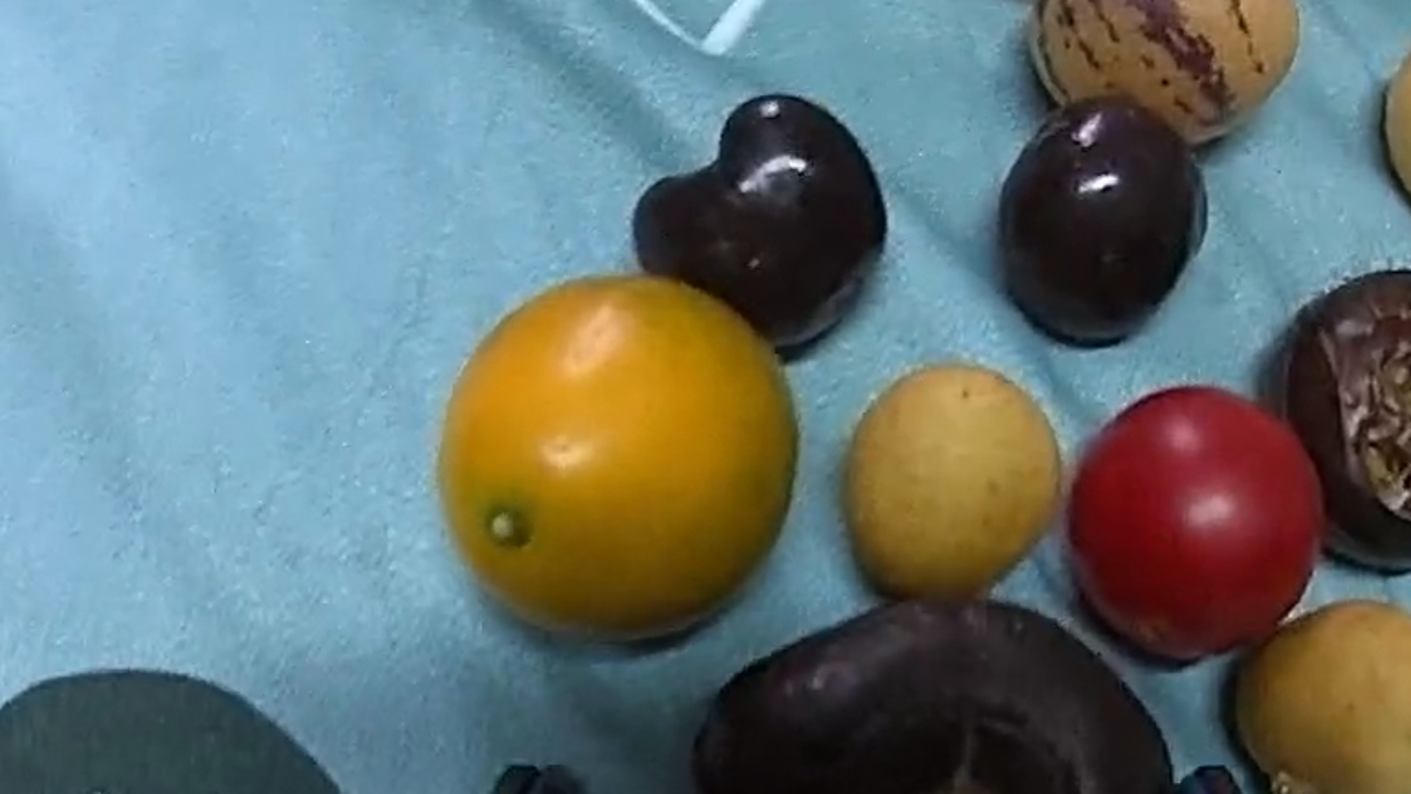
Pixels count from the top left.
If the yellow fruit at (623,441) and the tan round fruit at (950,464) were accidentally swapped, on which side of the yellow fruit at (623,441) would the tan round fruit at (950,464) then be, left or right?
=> left
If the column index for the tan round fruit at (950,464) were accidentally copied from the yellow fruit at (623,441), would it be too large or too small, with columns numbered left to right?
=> too small
